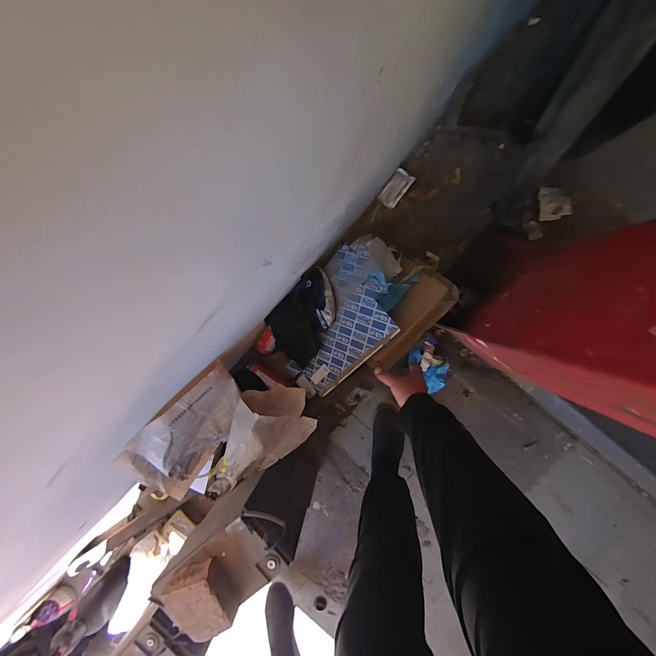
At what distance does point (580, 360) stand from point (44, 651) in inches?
65.56

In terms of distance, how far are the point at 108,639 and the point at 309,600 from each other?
0.69m

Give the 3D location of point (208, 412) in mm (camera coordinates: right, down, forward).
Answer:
(-346, 246, 872)

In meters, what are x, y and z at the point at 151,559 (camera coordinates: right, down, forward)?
(-0.642, 0.844, 1.095)

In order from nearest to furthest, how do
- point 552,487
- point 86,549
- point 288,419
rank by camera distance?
point 288,419 < point 552,487 < point 86,549

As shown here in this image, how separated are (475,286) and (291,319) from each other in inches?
23.10

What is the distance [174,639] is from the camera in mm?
719

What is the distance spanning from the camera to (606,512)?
3.281 feet

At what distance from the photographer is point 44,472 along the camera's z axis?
0.47m

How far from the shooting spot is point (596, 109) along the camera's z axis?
50.2cm

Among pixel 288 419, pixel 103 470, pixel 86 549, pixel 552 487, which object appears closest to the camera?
pixel 103 470

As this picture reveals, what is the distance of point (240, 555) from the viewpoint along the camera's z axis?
2.215 ft

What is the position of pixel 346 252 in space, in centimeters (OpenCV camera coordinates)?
(5.3, -22.2, 88.0)

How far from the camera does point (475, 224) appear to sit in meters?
0.95

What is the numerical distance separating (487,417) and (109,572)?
4.946 ft

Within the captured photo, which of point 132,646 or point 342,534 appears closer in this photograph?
point 132,646

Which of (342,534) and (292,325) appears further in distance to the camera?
(342,534)

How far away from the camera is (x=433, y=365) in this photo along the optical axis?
0.96m

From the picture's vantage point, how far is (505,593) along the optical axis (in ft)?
0.95

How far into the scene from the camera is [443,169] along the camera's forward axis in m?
0.97

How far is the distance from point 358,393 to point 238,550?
56.3 cm

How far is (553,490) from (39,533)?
1402mm
